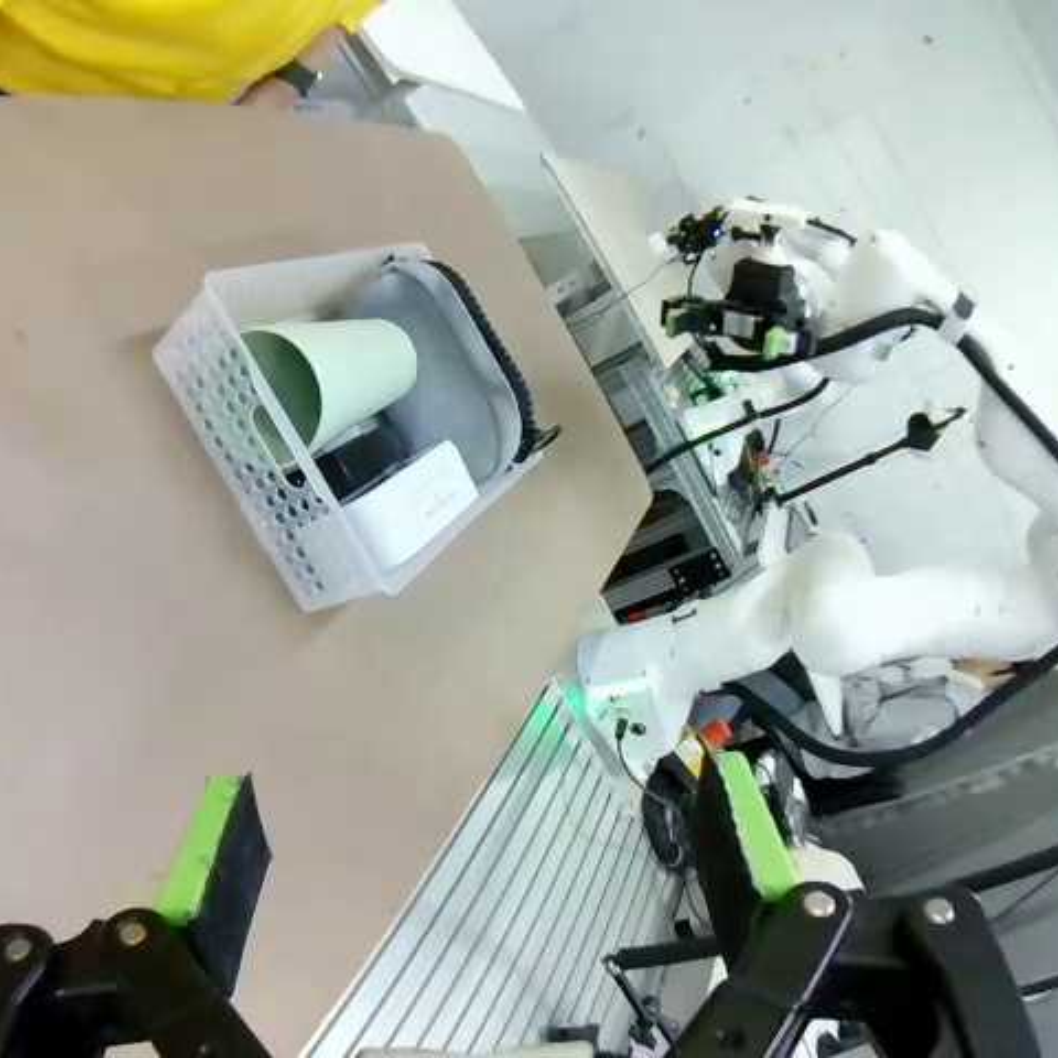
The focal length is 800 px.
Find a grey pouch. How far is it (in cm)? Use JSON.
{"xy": [468, 397], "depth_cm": 60.9}
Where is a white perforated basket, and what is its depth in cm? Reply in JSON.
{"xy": [307, 534], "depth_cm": 46.7}
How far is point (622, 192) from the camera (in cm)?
192.4
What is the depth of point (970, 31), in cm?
171.6
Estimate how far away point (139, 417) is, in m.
0.448
